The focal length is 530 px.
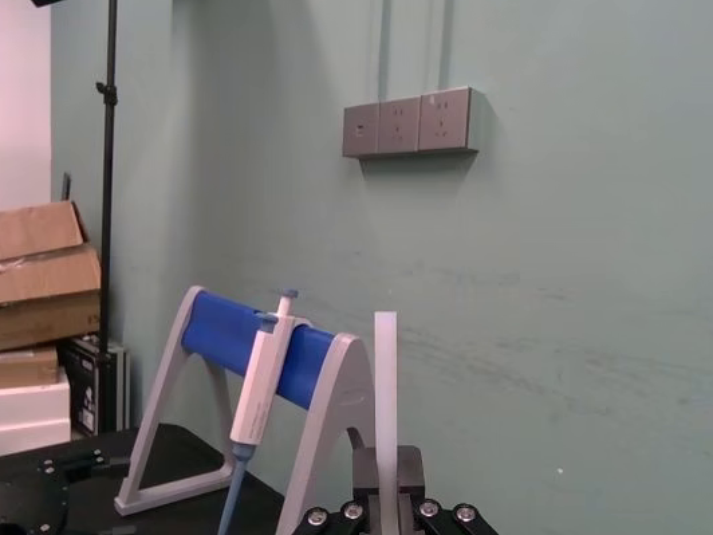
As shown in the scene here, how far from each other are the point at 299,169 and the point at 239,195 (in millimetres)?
226

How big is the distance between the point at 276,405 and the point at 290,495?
727 millimetres

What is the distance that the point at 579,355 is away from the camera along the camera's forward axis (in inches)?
26.68

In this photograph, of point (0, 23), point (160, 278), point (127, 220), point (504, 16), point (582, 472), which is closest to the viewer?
point (582, 472)

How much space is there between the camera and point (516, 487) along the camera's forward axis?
743 millimetres

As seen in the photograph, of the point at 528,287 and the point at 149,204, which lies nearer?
the point at 528,287

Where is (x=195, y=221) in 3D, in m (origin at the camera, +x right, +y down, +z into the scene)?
(-0.424, -0.120, 1.384)

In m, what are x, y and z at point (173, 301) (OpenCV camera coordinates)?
(-0.514, 0.094, 1.477)

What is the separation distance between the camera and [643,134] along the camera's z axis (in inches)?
24.60

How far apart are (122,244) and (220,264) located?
24.33 inches

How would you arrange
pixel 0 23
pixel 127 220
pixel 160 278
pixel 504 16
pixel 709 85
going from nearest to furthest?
1. pixel 709 85
2. pixel 504 16
3. pixel 160 278
4. pixel 127 220
5. pixel 0 23

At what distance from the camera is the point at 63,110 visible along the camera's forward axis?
219.3 centimetres

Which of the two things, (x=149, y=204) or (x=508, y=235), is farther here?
(x=149, y=204)

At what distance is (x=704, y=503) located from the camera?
1.904 feet

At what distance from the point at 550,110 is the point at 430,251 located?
269 millimetres

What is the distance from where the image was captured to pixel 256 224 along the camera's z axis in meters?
1.185

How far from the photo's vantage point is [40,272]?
1.657 meters

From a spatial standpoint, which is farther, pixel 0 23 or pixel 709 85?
pixel 0 23

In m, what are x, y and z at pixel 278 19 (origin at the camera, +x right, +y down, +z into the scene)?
(-0.167, -0.527, 1.122)

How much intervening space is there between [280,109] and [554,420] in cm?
80.1

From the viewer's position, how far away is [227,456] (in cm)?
72.4

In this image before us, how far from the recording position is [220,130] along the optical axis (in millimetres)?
1290

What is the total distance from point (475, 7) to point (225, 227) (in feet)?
2.464
